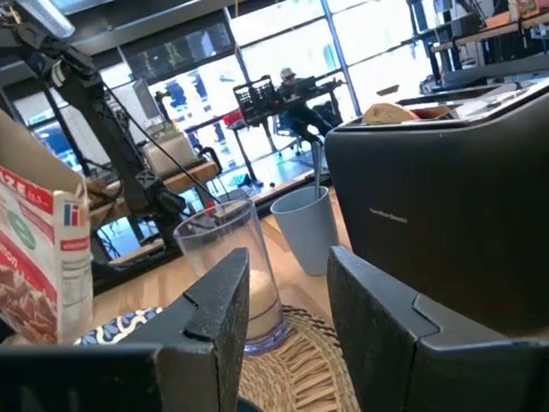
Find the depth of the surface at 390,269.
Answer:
Roughly 396 mm.
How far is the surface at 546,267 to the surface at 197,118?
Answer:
Estimated: 4207 mm.
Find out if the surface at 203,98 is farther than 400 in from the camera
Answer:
Nope
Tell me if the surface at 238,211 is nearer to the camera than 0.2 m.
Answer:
Nope
